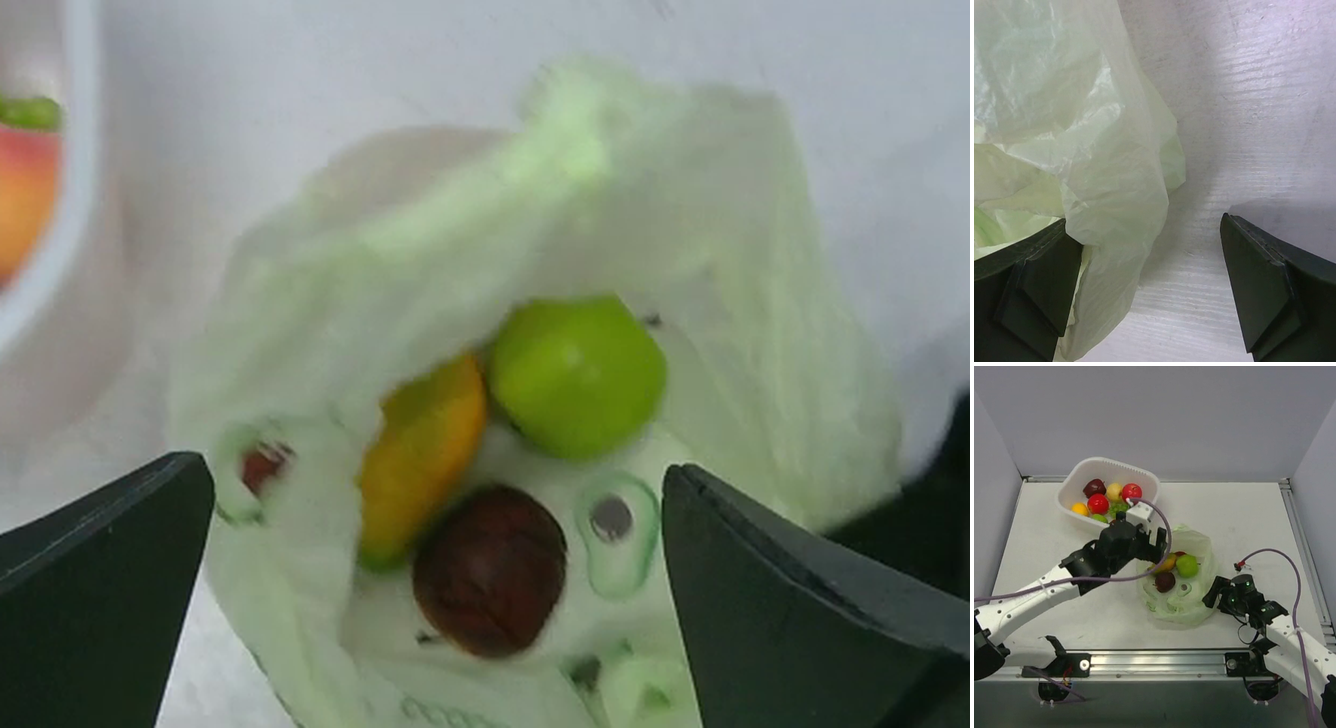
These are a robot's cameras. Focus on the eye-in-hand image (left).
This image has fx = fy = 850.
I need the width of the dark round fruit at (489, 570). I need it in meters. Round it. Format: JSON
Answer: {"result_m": 0.07}
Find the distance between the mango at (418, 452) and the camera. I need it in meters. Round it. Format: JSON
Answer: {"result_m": 0.35}
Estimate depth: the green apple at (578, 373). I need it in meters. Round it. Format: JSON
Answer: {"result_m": 0.35}
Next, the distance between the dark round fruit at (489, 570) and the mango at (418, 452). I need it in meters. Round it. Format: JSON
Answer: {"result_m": 0.06}
